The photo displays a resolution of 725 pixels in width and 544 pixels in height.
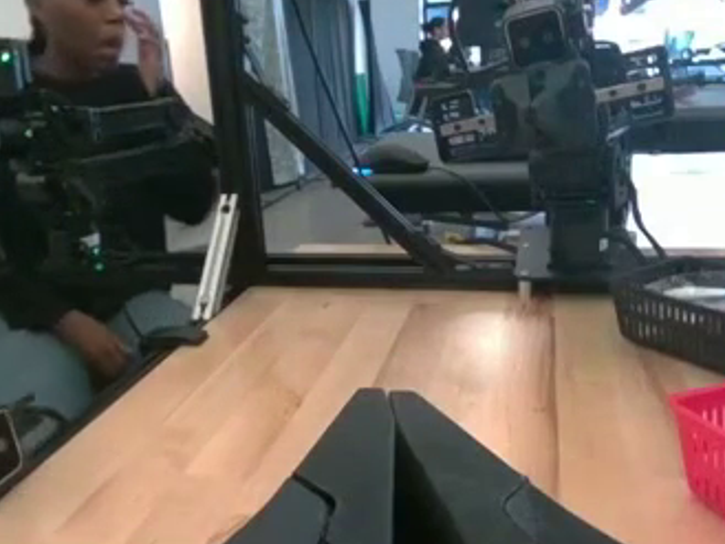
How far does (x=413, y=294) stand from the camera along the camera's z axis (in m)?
0.76

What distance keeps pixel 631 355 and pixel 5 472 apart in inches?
18.33

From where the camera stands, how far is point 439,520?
0.234 feet

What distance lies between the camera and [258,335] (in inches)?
26.13

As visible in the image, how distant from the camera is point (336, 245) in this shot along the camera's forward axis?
936mm

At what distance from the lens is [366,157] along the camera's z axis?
1.13 metres

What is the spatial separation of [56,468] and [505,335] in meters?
0.38

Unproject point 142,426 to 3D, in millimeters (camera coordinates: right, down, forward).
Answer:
(-160, 112, 507)

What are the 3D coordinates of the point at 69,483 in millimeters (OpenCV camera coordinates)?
(-185, 133, 438)

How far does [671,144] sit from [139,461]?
87.5 cm

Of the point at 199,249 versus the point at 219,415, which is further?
the point at 199,249

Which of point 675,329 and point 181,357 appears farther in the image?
point 181,357

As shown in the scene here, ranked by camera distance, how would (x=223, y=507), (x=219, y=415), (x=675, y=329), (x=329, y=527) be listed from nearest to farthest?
(x=329, y=527) → (x=223, y=507) → (x=219, y=415) → (x=675, y=329)

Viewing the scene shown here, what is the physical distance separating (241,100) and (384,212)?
19.0cm

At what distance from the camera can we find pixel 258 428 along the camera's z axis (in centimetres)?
49.7

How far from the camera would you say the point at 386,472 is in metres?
0.08

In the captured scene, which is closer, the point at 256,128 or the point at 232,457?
the point at 232,457

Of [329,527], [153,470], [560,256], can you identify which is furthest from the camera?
[560,256]

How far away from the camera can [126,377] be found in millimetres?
588

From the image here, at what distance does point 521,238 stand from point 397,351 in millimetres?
274

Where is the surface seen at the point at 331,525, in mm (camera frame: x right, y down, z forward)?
(-3, 23, 64)

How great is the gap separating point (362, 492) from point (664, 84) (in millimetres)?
564

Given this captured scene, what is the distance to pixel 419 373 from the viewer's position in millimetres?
573
